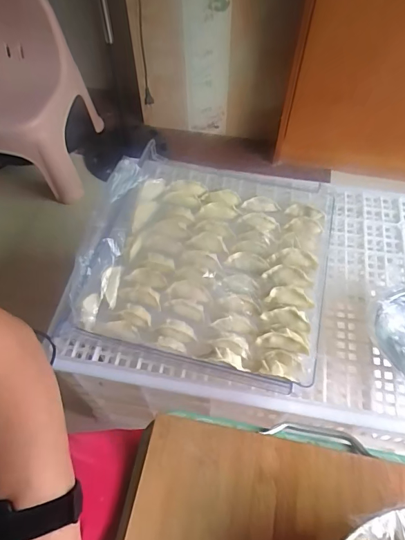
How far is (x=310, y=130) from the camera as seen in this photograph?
1.24 meters

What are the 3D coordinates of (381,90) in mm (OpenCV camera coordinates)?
(502, -504, 1095)

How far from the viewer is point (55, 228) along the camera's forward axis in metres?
1.35

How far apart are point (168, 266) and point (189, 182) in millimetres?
184

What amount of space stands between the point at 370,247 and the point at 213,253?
285 millimetres

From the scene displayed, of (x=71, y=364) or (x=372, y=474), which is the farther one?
(x=71, y=364)

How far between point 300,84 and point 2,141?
847 millimetres

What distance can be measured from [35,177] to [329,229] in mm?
1085

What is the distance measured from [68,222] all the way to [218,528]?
1127 millimetres

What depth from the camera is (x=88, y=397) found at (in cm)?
77.0

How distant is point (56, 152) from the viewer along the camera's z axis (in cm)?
110.8

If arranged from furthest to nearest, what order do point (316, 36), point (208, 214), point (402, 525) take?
1. point (316, 36)
2. point (208, 214)
3. point (402, 525)

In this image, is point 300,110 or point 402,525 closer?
point 402,525

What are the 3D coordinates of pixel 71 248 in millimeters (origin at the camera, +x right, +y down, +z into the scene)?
(-458, -76, 1368)

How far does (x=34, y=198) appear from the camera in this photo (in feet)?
4.42

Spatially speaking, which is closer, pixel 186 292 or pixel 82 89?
pixel 186 292

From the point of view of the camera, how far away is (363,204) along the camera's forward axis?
0.76m

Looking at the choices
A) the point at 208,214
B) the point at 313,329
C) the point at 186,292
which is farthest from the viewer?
the point at 208,214

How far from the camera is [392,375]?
584 millimetres

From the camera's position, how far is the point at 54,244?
1.39 meters

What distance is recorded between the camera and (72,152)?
53.26 inches

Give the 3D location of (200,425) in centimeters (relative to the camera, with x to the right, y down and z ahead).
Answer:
(-0.3, 16.9, 42.7)

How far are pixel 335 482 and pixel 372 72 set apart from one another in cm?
105.8
